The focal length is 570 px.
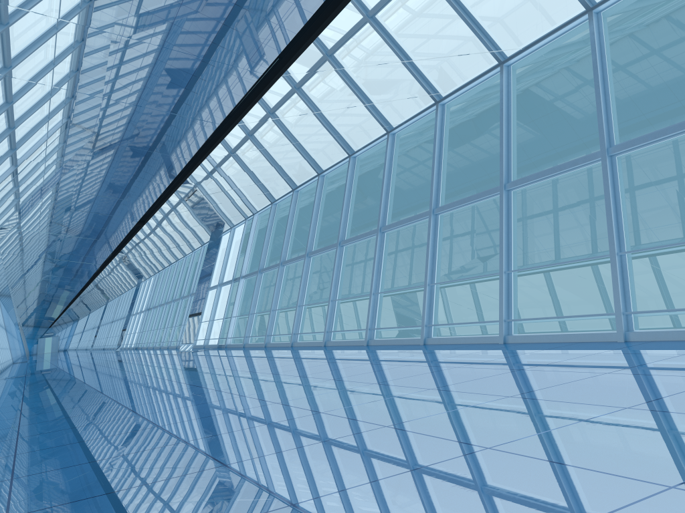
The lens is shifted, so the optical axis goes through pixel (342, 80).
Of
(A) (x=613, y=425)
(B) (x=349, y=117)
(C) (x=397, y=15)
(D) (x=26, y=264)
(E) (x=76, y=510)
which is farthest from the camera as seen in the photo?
(D) (x=26, y=264)

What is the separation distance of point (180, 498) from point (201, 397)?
407cm

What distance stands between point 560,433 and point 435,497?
1.02m

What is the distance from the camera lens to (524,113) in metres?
52.4

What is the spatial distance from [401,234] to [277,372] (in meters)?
33.0

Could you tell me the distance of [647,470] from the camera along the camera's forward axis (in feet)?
6.99

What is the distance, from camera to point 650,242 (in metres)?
50.3

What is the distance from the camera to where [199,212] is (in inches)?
662

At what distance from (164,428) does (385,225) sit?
8.27 m

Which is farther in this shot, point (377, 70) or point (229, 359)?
point (229, 359)

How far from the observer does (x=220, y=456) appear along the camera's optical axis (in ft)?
10.6

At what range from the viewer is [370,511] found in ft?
6.78

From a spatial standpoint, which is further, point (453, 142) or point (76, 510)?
point (453, 142)

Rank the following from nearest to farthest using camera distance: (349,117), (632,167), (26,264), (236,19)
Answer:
(236,19) < (349,117) < (26,264) < (632,167)

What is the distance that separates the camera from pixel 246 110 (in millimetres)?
8476

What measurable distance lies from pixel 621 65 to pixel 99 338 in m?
55.5

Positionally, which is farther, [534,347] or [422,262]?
[422,262]

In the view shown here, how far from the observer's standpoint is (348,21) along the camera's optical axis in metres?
6.20

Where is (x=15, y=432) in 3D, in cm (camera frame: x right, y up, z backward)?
(-304, -328, -527)

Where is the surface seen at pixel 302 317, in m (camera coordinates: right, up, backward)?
(-2.31, -13.79, -32.87)

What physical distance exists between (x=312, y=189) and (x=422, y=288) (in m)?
10.1

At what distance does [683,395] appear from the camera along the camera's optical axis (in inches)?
130

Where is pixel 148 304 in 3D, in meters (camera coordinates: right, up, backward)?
(-12.47, -14.43, -36.33)
